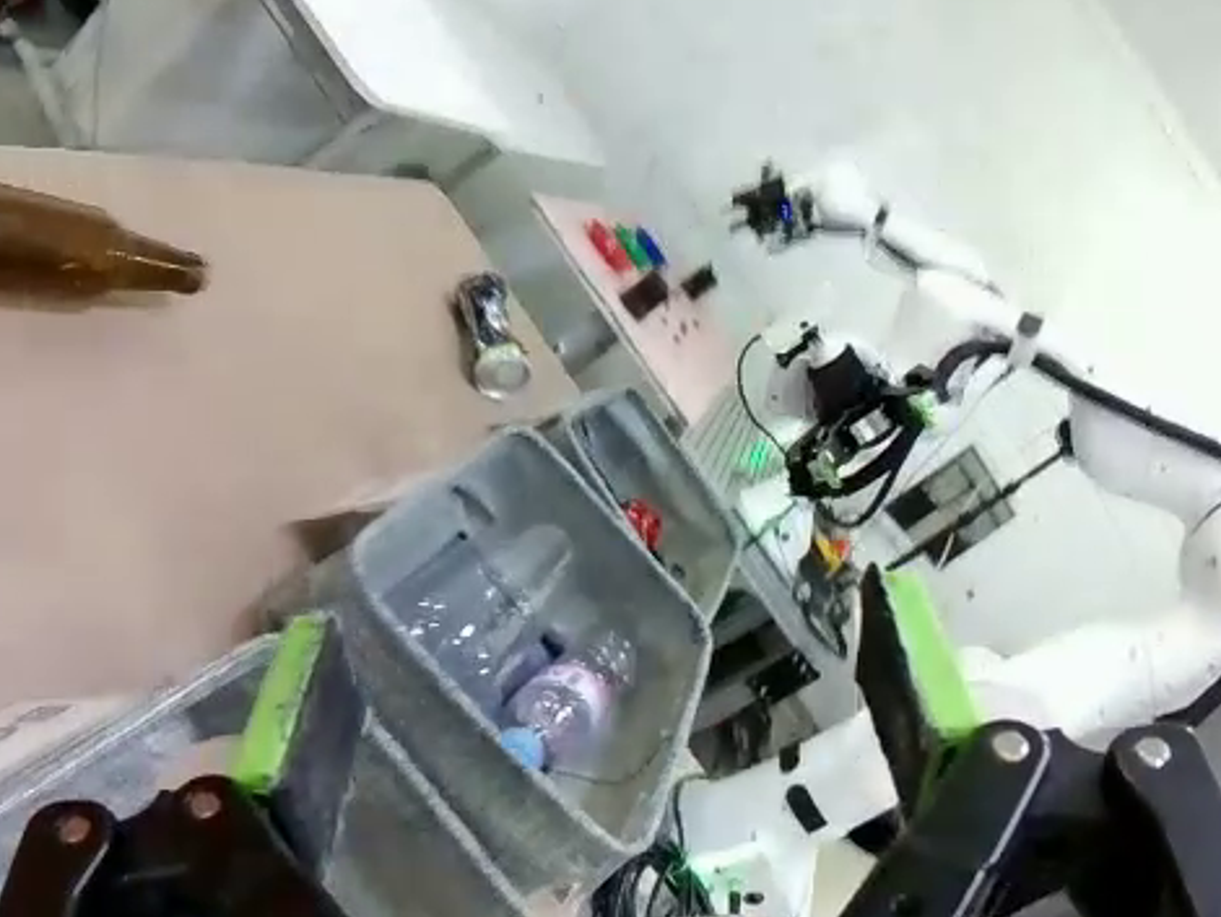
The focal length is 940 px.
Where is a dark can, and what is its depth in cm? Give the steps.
Location: (489, 333)
Opposite edges: (472, 277), (507, 397)
Size in pixels = √((507 − 472)² + (397 − 277)²) = 125 px
True size ≈ 13.0 cm
Depth = focal length × true size / size in pixels = 940 × 13.0 / 125 = 97.8 cm
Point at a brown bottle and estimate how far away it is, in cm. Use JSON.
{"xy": [53, 242], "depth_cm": 43.8}
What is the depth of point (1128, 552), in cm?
304.9
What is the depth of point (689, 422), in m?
2.126
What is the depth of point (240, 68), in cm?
200.7
